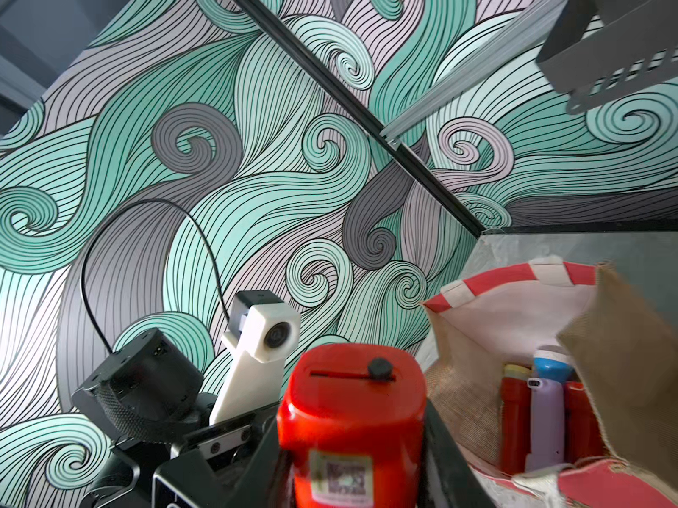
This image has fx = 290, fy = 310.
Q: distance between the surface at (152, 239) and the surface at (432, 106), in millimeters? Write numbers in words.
Six hundred six millimetres
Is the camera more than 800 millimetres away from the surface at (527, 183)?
No
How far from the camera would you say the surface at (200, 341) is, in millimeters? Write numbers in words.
Six hundred twenty-six millimetres
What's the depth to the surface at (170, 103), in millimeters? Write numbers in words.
Five hundred eighty-five millimetres
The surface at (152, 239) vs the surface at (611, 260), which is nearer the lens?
The surface at (611, 260)
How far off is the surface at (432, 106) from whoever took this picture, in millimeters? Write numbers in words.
Five hundred forty-nine millimetres
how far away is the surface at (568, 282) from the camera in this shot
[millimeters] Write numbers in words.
Three hundred two millimetres
